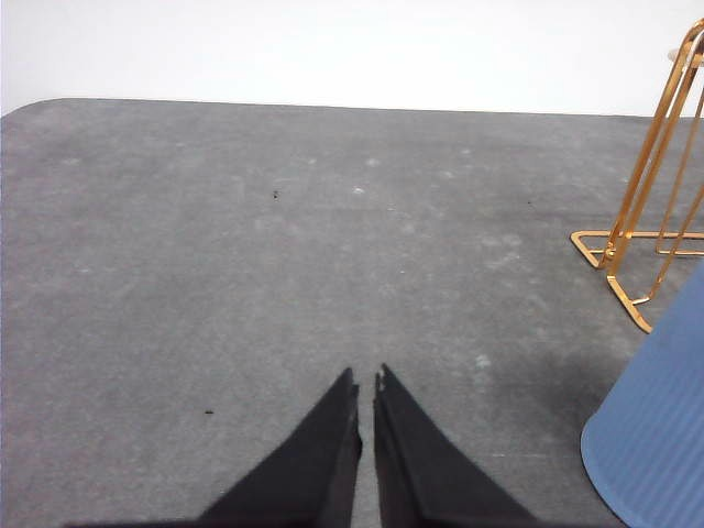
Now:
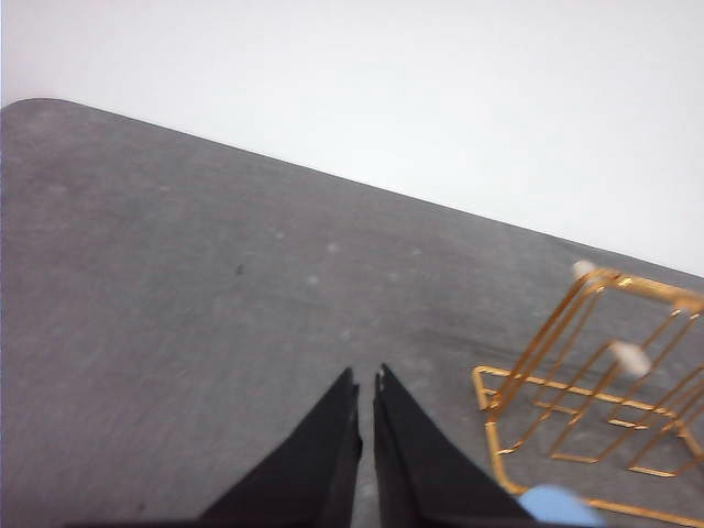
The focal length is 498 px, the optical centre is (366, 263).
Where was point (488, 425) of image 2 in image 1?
[610, 278]
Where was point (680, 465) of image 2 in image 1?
out of view
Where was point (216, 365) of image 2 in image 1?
[268, 274]
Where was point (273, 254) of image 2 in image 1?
[309, 176]
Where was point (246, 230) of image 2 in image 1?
[275, 162]
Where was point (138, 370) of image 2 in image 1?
[181, 290]
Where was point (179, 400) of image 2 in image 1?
[234, 309]
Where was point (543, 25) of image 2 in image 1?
out of view
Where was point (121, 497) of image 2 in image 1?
[182, 407]
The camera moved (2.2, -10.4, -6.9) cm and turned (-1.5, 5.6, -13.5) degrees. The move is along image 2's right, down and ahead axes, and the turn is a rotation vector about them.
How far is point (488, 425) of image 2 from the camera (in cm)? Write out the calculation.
Match in image 1: (610, 278)
Lens distortion: small
Without the rotation = (610, 278) rotated by (1.5, -5.6, 13.5) degrees = (544, 313)
Shift in y = 313 - 425 = -112 px
Pixels from centre = 313 - 263 = 50 px
Depth = (focal length × move down - pixels from centre × move ahead) / shift = (498 × (-10.4) - 50 × (-6.9)) / (-112) = (-5179.2 - (-345)) / (-112) = -4834.2 / (-112) = 43.2 cm
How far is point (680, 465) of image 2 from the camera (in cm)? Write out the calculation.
Match in image 1: out of view, so can't triangulate
Depth ≈ 47.4 cm
